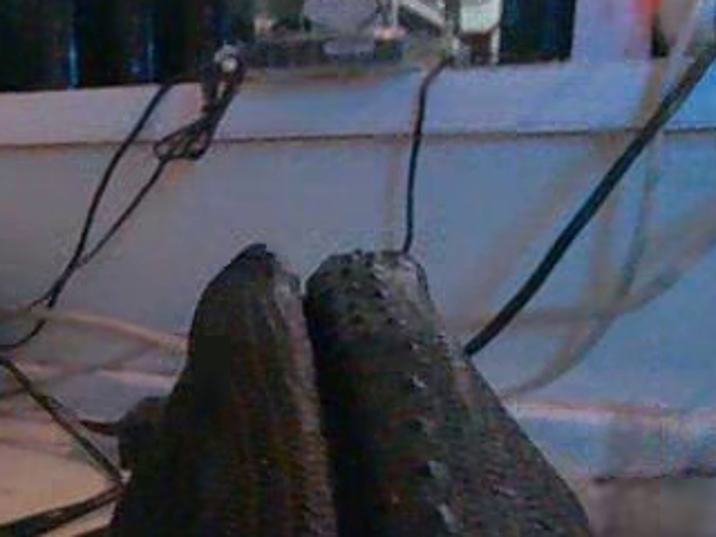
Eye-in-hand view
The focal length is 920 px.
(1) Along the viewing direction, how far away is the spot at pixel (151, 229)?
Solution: 59.8 centimeters
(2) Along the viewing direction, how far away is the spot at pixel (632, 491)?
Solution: 52.3 centimeters
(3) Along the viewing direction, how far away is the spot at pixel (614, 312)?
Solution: 52.4 centimeters
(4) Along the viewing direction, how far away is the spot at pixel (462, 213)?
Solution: 52.9 centimeters
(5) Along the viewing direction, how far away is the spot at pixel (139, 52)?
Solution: 64.3 centimeters
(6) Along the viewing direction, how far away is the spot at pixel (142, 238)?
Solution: 60.1 centimeters
